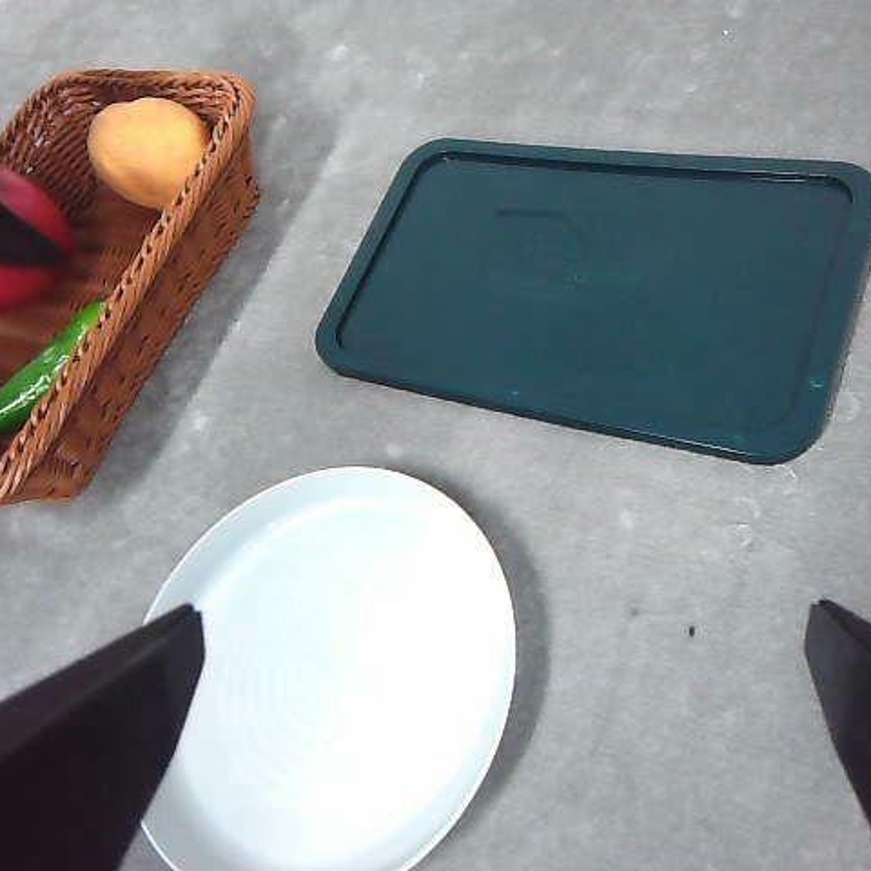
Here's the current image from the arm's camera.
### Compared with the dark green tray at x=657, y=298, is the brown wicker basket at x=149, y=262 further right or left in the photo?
left

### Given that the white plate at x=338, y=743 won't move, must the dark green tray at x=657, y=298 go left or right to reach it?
left

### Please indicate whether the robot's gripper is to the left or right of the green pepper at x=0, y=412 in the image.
right

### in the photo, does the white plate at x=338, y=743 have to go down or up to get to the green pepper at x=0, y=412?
up

